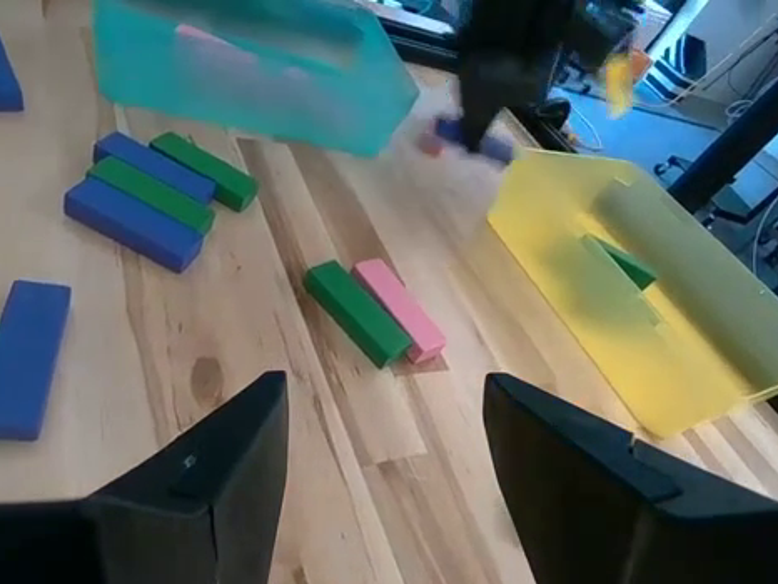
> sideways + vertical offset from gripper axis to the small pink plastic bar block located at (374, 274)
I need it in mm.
right 6 mm; down 53 mm
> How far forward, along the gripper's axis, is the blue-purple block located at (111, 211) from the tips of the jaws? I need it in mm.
approximately 207 mm
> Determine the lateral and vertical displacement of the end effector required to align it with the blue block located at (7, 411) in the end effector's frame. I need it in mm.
left 145 mm; down 59 mm
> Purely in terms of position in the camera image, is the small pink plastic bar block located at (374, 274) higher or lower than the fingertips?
higher
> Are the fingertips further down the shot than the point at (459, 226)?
yes
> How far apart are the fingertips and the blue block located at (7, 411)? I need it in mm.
approximately 179 mm
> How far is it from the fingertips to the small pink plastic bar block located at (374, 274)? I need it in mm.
approximately 249 mm
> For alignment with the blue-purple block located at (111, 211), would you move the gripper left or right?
left
